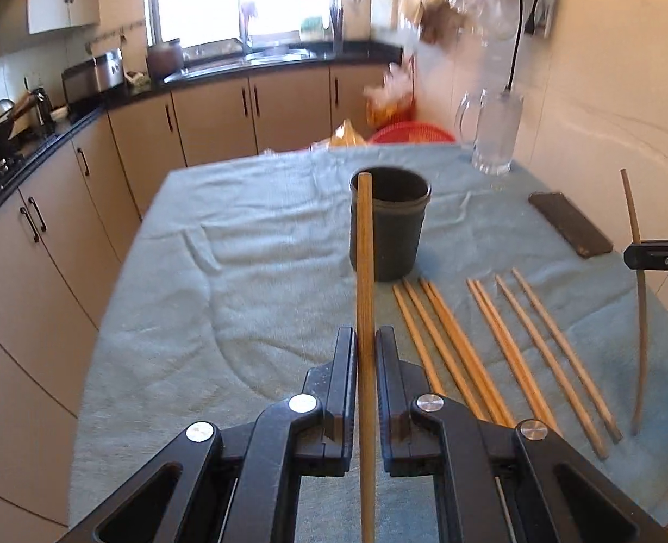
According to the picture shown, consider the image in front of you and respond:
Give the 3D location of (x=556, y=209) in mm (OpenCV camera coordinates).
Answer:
(360, -97, 448)

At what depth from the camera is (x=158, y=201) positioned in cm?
51.3

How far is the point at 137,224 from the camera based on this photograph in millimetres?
1592

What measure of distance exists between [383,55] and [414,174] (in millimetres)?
1366

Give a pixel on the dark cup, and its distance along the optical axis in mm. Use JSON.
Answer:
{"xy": [389, 226], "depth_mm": 312}

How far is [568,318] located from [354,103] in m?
1.431

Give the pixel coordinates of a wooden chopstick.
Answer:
(365, 242)

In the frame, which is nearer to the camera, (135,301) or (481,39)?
(135,301)

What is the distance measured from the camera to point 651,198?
14.64 inches

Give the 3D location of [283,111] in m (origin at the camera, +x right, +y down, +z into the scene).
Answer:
(-0.245, -0.736, 1.412)

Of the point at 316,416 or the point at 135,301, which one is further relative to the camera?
the point at 135,301

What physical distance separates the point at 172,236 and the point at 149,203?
141.1cm

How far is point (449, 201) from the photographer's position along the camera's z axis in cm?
48.3

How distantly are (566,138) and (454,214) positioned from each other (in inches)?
15.30

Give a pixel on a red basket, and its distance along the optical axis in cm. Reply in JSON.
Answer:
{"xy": [413, 133], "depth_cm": 102.1}

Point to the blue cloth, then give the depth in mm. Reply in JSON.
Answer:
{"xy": [261, 242], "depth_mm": 419}

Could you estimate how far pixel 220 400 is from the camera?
0.856 ft

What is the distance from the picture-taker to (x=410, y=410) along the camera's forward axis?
0.253 ft

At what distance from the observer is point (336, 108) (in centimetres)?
144.6

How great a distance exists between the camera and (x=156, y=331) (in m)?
0.313

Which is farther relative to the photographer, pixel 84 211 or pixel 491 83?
pixel 84 211
